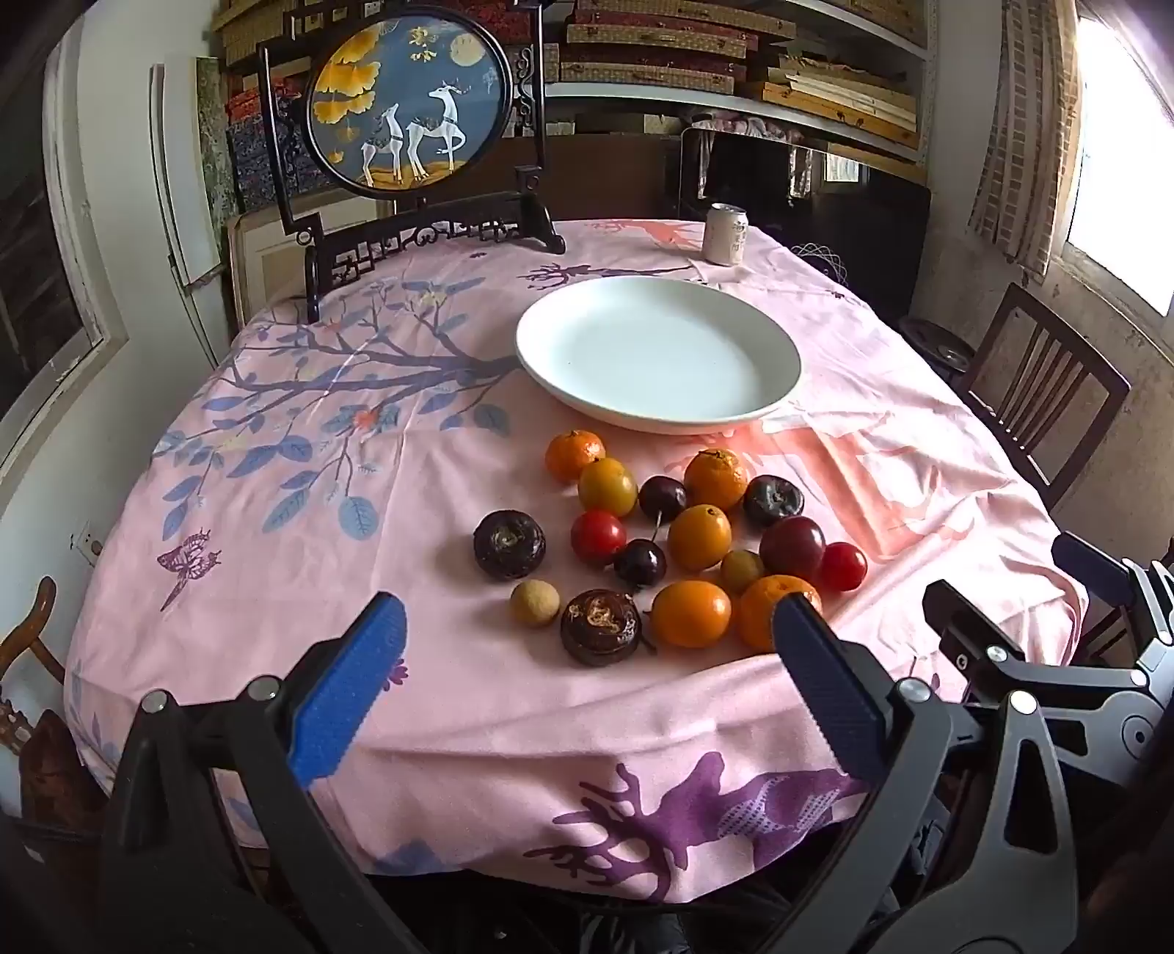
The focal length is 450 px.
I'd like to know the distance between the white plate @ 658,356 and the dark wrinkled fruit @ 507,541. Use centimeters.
24.0 centimeters
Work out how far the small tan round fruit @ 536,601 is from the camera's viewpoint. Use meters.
0.217 meters
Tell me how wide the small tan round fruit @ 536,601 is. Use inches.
1.0 inches
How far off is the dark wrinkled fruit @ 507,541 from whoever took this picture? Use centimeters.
24.3 centimeters
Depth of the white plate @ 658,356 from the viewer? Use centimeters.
40.3 centimeters
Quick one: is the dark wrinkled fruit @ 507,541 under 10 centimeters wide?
Yes
